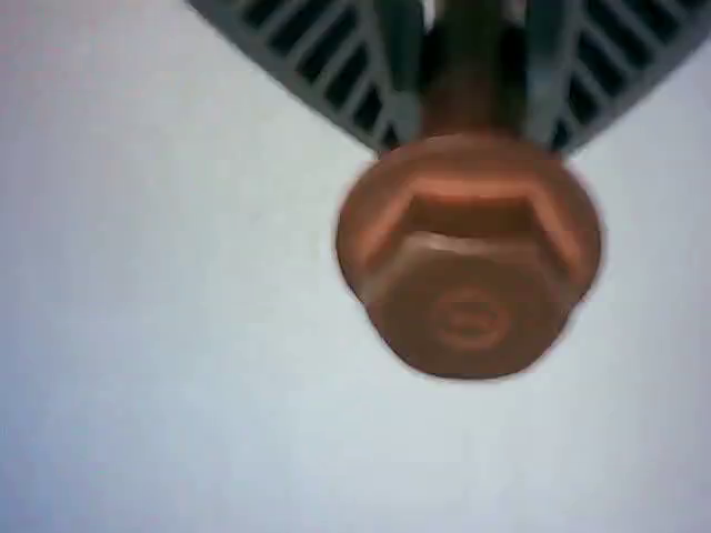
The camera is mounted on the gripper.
[INFO] point (x=189, y=436) z distance from camera: 30.3 centimeters
[INFO] point (x=132, y=23) camera distance: 31.0 centimeters
[INFO] estimated 3D distance, point (x=189, y=436) to point (x=263, y=419): 4.6 centimeters
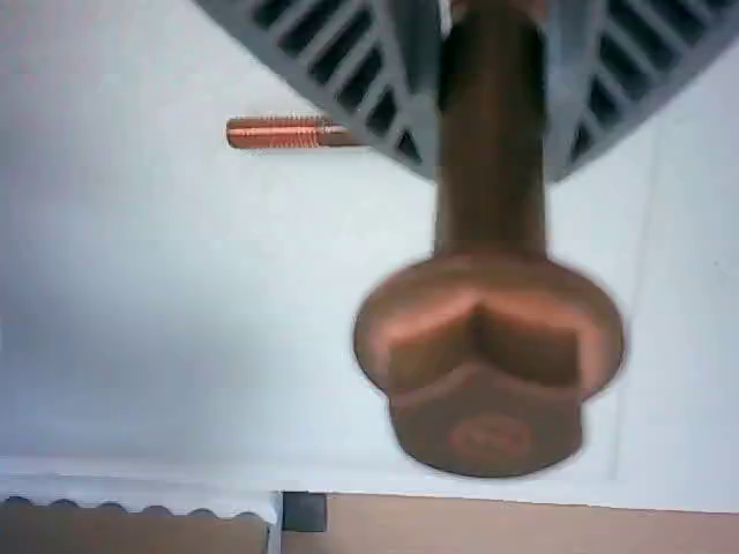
[INFO] point (x=312, y=534) z distance from camera: 26.7 centimeters
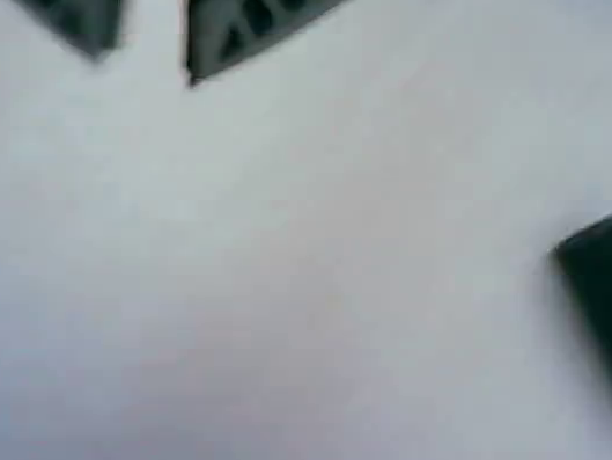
[INFO] point (x=82, y=174) z distance from camera: 25.1 centimeters
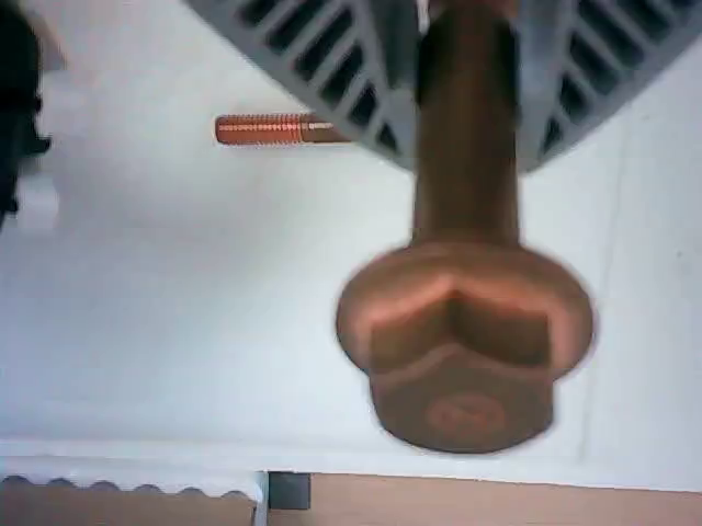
[INFO] point (x=215, y=486) z distance from camera: 27.6 centimeters
